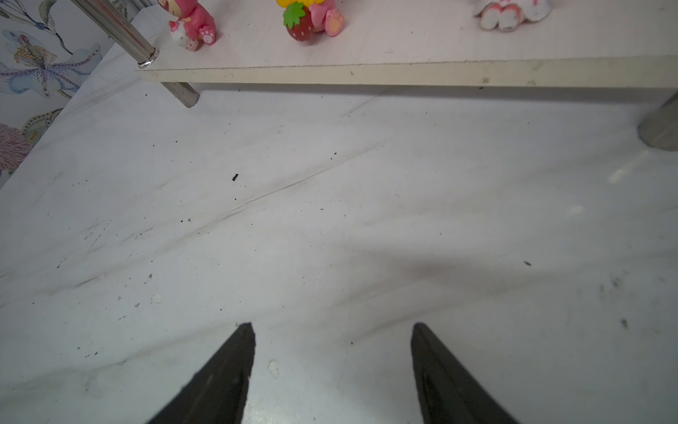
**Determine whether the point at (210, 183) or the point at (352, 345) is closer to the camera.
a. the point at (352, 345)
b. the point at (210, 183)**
a.

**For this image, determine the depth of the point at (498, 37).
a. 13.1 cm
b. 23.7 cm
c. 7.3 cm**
a.

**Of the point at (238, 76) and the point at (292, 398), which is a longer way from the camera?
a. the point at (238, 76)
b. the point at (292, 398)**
a.

